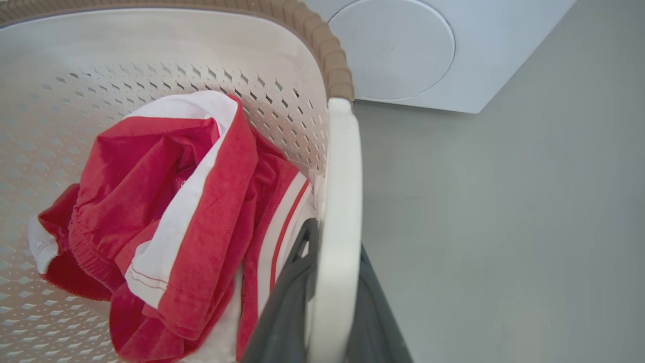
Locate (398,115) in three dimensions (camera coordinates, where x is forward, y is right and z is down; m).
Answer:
(0.245, 0.075, -0.085)

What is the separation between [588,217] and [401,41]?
0.697 ft

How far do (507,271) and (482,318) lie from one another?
0.044 metres

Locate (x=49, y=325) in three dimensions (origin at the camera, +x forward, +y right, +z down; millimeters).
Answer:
(197, -234, 106)

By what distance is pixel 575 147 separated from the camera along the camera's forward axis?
0.689 feet

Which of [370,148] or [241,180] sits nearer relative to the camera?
[241,180]

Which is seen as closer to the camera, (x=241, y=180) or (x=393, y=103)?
(x=241, y=180)

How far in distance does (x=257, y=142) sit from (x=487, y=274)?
21.9 cm

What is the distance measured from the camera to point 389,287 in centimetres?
21.0

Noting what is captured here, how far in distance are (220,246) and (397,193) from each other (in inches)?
6.07

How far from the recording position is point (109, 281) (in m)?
0.184

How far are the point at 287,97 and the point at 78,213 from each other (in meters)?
0.170

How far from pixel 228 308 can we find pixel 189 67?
169mm

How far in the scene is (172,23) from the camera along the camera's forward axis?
0.137 meters

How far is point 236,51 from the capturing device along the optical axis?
14.7 cm

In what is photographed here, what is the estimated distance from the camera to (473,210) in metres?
0.212

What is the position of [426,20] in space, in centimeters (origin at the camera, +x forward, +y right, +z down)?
(17.9, 7.6, -13.3)

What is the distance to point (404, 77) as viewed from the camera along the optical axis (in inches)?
8.92

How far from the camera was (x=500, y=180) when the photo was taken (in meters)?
0.214

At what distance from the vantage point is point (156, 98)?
0.201m
